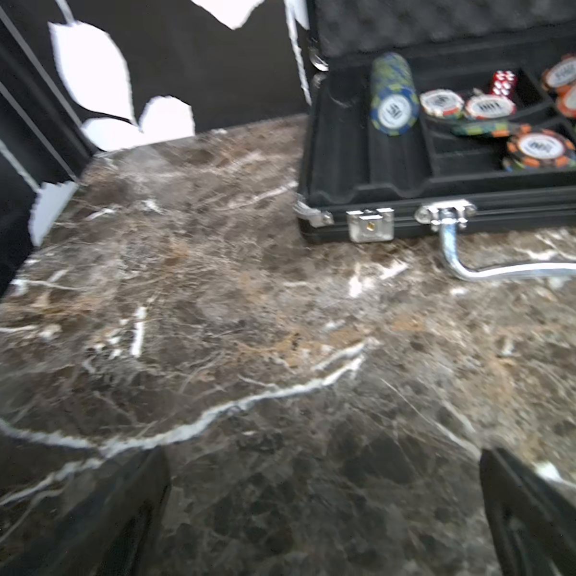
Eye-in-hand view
- In which direction and by how much should the end effector translate sideways to align with the poker case at (424, 195) (mm)?
- 64 millimetres right
- How far is the poker case at (424, 195) beyond where the jaws currently end, along the gripper axis (mm)?
- Around 141 millimetres
